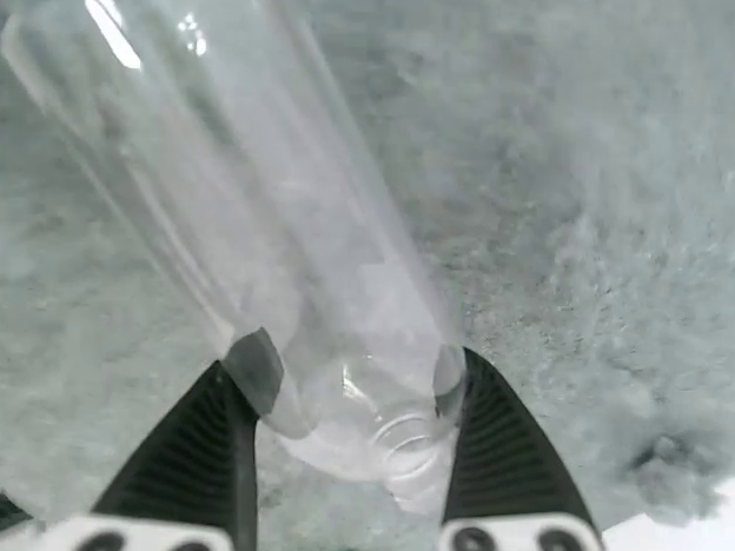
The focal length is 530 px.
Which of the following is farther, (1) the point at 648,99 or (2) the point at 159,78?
(1) the point at 648,99

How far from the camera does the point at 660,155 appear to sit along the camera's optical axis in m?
0.242

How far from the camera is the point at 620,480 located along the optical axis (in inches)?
14.86

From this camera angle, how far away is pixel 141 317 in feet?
0.716

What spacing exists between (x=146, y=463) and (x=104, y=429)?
6.94 inches

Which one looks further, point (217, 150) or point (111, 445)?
point (111, 445)

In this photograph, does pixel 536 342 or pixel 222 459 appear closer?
pixel 222 459

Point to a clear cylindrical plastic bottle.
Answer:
[262,205]

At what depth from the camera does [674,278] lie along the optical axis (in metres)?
0.283

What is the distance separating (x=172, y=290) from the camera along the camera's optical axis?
0.707ft

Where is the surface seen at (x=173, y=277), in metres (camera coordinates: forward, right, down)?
(0.211, -0.076, 0.001)

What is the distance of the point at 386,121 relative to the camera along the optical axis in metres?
0.203

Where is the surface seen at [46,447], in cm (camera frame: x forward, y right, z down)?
(24.0, -14.3, 7.7)

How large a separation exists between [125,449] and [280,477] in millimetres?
82

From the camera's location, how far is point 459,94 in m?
0.205

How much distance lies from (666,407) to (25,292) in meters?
0.358

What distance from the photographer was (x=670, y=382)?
1.074 ft

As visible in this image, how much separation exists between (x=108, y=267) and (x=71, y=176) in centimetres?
3.7
